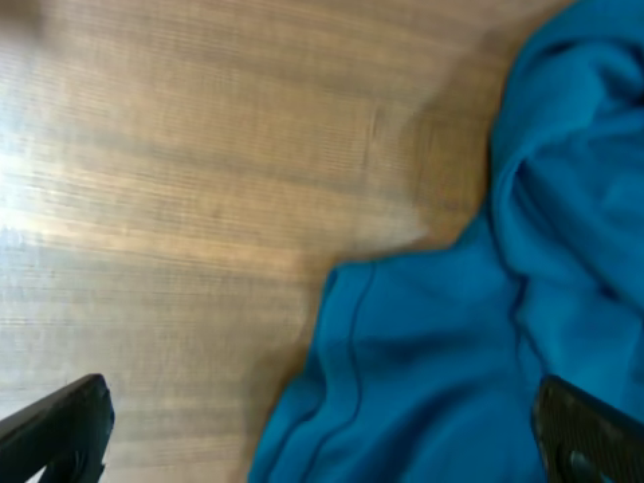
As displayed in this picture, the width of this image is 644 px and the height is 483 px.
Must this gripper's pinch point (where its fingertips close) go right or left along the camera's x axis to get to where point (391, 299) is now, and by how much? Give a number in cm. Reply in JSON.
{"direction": "right", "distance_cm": 3.8}

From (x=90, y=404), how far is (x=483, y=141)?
9.83 inches

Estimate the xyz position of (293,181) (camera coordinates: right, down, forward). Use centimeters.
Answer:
(-1.5, -3.1, 23.0)

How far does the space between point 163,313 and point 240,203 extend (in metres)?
0.07

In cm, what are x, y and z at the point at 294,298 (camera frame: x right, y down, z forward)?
(-1.5, 3.0, 23.1)

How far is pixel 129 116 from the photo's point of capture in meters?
0.20

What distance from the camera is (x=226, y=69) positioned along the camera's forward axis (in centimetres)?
21.7

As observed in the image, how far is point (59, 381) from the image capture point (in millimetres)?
198

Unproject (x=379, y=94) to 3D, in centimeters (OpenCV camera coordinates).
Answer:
(3.2, -8.2, 24.4)

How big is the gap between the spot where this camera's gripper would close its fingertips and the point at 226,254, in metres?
0.14

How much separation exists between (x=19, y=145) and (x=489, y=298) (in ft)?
0.83

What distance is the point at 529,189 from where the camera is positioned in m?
0.23

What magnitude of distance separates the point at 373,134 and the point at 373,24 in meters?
0.06

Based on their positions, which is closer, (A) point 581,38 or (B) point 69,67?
(B) point 69,67

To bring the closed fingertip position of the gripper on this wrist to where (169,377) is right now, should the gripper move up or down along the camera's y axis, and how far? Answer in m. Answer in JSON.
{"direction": "down", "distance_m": 0.033}

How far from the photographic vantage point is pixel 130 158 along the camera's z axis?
0.671ft

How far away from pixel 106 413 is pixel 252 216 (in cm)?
13.9

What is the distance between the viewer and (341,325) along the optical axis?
0.23m

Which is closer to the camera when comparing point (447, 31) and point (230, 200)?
point (230, 200)

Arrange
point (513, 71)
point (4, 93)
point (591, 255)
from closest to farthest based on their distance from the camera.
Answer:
point (4, 93) → point (591, 255) → point (513, 71)

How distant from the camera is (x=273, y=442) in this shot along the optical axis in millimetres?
220

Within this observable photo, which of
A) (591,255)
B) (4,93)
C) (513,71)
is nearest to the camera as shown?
(4,93)

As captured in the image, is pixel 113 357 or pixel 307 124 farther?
pixel 307 124

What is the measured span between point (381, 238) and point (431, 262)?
31 mm

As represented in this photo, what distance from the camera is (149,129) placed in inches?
8.14

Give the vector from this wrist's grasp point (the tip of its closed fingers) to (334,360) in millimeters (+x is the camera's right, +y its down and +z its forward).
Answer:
(7, 28, 130)

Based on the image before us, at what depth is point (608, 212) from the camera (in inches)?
9.19
